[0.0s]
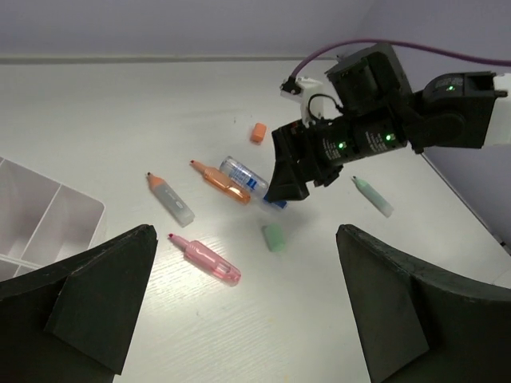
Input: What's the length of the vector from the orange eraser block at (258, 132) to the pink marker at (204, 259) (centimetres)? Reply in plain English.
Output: It's about 28.6 cm.
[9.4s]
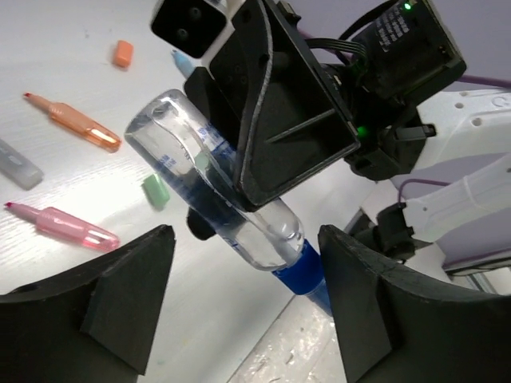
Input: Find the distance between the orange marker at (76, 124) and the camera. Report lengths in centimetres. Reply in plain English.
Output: It's 38.6 cm away.
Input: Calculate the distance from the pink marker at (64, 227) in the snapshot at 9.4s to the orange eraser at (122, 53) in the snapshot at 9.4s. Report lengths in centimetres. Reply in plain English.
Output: Roughly 28.4 cm in a straight line.
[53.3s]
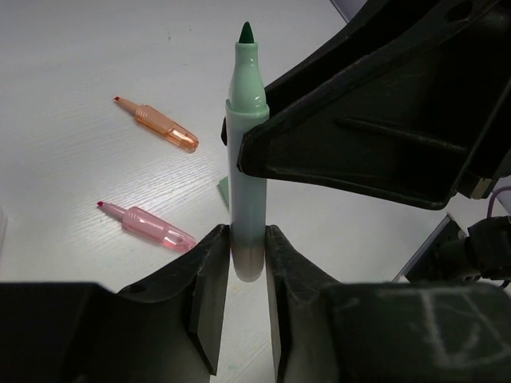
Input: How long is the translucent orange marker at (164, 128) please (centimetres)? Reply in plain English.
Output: Roughly 11.9 cm at its longest.
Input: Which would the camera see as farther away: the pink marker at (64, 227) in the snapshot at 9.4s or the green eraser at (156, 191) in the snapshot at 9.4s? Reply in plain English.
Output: The green eraser is further.
